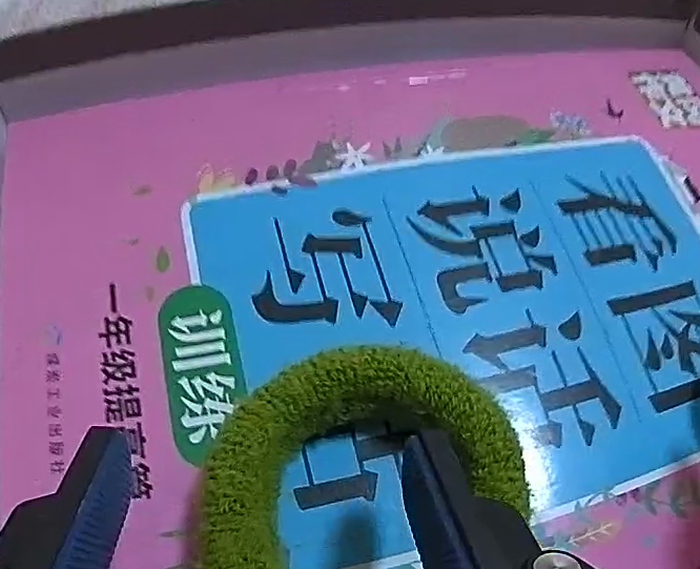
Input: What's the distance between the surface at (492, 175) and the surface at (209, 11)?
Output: 4.3 in.
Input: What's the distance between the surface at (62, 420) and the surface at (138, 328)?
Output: 1.3 in.
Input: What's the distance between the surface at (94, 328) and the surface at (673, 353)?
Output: 6.5 in.
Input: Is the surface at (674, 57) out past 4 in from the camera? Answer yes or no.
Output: Yes.
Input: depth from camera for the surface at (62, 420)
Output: 5.9 in.
